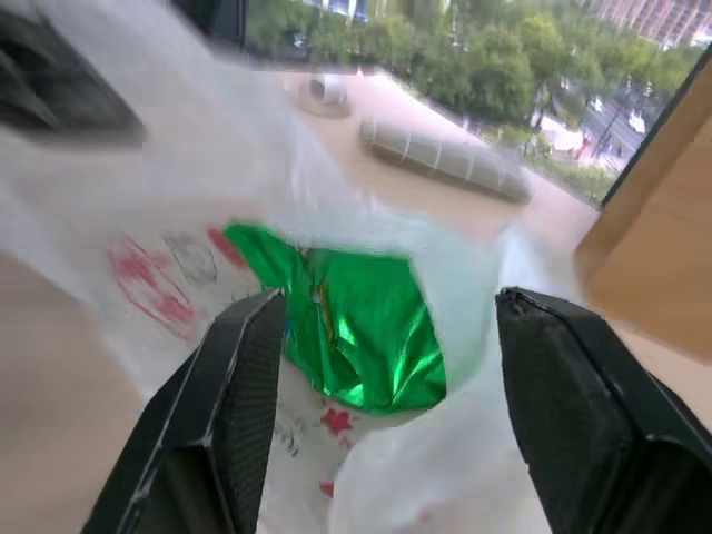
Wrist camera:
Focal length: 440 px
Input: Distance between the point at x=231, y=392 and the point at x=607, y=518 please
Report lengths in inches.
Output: 2.3 in
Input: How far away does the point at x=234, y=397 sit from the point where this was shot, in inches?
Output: 2.6 in
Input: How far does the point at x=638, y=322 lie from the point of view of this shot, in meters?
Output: 0.368 m
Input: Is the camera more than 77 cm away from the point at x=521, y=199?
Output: no
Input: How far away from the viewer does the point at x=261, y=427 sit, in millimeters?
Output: 78 mm
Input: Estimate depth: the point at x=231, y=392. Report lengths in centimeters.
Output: 6.4 cm
